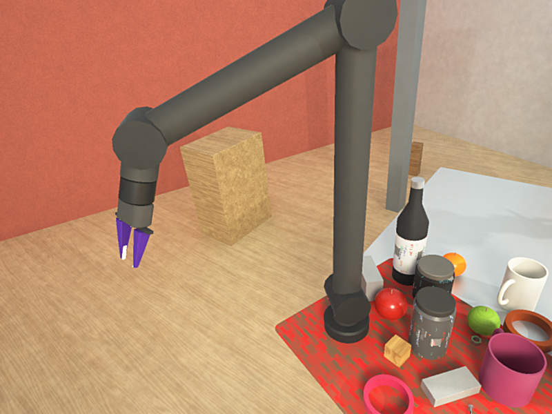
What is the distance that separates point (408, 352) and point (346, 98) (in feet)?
1.809

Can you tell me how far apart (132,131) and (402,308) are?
0.686m

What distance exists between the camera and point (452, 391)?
26.44 inches

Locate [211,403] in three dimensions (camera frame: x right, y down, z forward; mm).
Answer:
(-291, 890, 1587)

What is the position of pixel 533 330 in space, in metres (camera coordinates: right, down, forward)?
(0.582, 0.279, 0.796)

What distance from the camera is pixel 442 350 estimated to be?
74.0 centimetres

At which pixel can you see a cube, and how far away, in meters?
[397, 350], 0.741 meters

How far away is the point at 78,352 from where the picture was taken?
6.239ft

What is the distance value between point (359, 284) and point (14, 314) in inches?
93.77

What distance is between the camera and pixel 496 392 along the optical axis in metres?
0.663

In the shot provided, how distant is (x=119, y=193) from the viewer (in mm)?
605

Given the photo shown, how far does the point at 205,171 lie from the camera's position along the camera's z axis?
92.38 inches

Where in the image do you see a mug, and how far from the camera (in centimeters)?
(515, 359), 70.2 centimeters

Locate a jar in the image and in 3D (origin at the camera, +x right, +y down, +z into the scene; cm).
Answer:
(432, 322), at (31.0, 22.9, 69.7)

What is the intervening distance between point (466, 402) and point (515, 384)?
9.7 cm

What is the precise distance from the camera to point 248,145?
8.015 ft

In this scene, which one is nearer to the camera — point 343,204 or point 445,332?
point 343,204

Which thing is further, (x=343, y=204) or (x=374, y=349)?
(x=374, y=349)

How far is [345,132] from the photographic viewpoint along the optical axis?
0.579 meters

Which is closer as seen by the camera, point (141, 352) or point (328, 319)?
point (328, 319)
